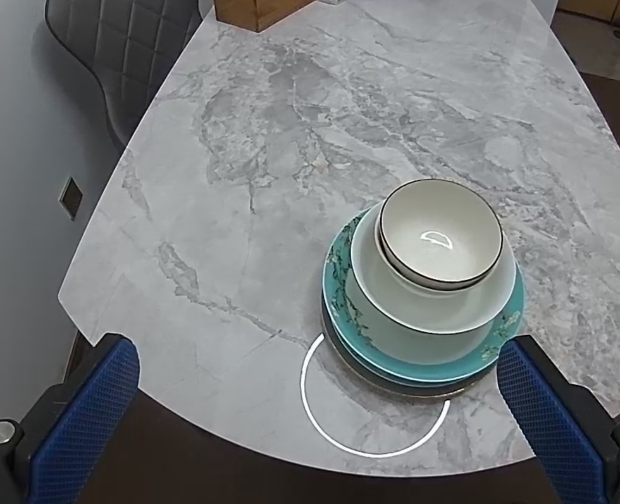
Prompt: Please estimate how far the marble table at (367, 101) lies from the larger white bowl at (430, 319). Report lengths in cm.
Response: About 39.9 cm.

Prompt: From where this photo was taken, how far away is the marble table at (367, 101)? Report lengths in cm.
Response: About 63.9 cm.

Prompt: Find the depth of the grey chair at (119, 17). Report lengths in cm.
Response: About 87.9 cm.

